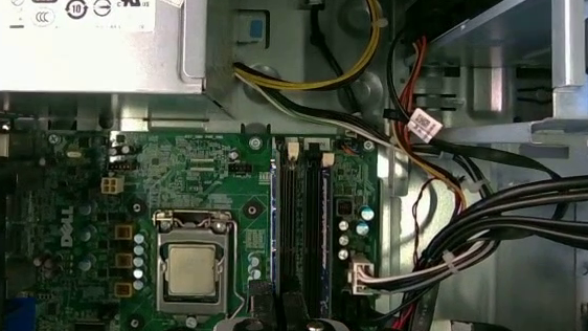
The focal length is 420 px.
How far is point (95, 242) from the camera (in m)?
0.269
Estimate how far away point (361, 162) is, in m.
0.266
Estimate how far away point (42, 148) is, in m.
0.271
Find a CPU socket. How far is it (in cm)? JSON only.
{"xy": [194, 237], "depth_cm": 26.3}
